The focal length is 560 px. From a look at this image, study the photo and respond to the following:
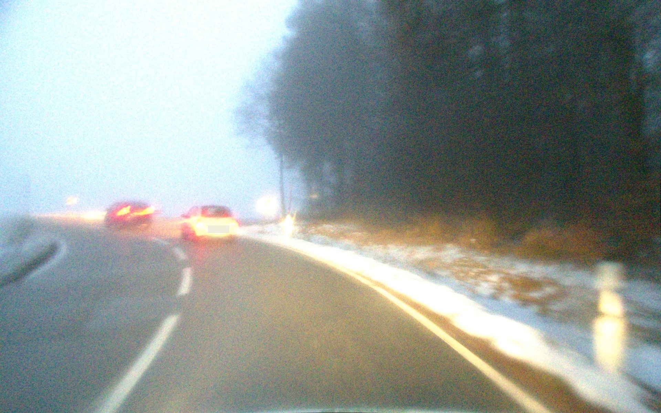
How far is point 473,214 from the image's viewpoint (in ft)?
62.9

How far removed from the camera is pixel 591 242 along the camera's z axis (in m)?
11.8

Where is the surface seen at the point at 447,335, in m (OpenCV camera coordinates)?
(1.29, 1.45, 6.40)

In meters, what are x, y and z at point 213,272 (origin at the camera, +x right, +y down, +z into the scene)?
(-2.79, 1.49, 12.62)

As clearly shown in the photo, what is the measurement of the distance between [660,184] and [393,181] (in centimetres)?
1834

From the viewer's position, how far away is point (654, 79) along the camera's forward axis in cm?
1169

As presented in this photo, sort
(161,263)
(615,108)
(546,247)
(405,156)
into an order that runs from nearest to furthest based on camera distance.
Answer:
1. (615,108)
2. (546,247)
3. (161,263)
4. (405,156)

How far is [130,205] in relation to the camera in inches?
1194

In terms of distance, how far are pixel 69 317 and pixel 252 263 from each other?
6649mm

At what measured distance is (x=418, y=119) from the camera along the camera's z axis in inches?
821

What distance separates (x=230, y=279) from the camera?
11317 millimetres

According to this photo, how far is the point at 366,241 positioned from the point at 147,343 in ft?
50.3

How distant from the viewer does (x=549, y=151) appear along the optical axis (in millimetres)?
15064

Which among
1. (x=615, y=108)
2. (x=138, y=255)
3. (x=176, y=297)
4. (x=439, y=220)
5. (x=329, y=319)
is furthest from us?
(x=439, y=220)

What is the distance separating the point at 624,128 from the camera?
1438 cm

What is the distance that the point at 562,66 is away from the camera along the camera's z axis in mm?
14792

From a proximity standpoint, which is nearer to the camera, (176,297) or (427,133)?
(176,297)

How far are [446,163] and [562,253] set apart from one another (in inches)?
300

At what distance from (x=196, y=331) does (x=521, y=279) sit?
7.05 metres

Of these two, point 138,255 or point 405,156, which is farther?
point 405,156

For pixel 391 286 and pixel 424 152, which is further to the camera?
pixel 424 152

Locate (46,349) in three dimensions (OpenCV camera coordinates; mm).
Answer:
(-3118, 1507, 5991)

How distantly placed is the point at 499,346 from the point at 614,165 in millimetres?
10674
